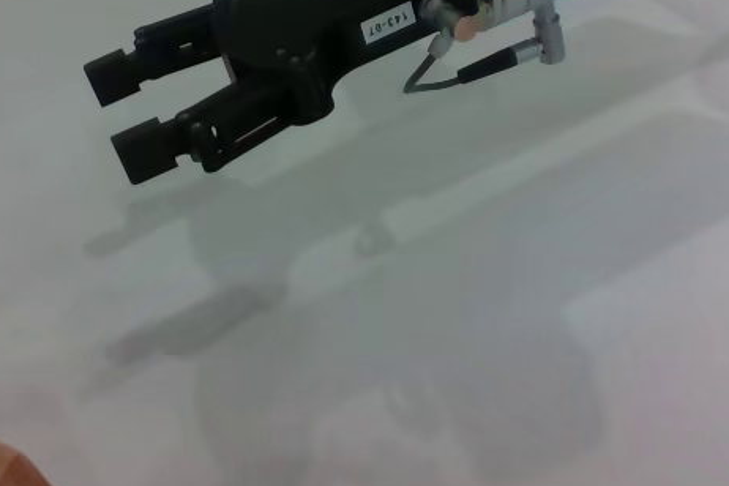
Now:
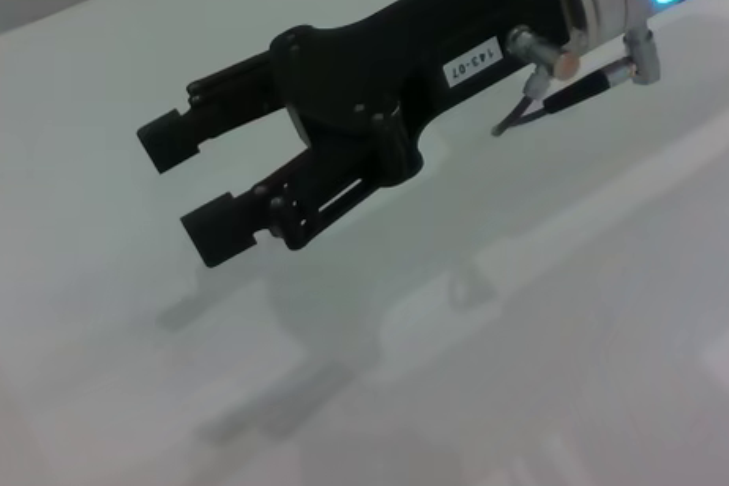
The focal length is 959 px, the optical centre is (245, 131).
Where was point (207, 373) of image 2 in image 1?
[126, 296]
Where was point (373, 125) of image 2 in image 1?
[289, 65]
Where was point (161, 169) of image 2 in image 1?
[104, 103]
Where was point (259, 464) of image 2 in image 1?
[162, 378]
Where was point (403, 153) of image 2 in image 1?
[316, 97]
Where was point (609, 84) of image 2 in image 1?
[517, 60]
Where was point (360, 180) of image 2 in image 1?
[275, 118]
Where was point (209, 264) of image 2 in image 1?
[133, 181]
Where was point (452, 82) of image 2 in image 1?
[368, 39]
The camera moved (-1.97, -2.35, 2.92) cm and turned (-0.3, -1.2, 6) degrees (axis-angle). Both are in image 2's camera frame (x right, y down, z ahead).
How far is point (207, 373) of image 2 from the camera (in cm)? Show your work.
Match in image 1: (126, 296)
Lens distortion: small
Without the rotation = (126, 296) rotated by (0.3, 1.2, -6) degrees = (164, 301)
Shift in y = 301 - 373 = -72 px
Pixels from centre = 301 - 131 = 170 px
Depth = (focal length × move down - pixels from centre × move ahead) / shift = (959 × (-2.35) - 170 × 2.92) / (-72) = (-2253.65 - 496.4) / (-72) = -2750.05 / (-72) = 38.2 cm
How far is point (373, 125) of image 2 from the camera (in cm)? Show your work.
Match in image 1: (289, 65)
Lens distortion: small
Without the rotation = (289, 65) rotated by (0.3, 1.2, -6) degrees = (302, 55)
Shift in x = 302 - 373 = -71 px
Pixels from centre = 302 - 245 = 57 px
Depth = (focal length × move right - pixels from centre × move ahead) / shift = (959 × (-1.97) - 57 × 2.92) / (-71) = (-1889.23 - 166.44) / (-71) = -2055.67 / (-71) = 29.0 cm
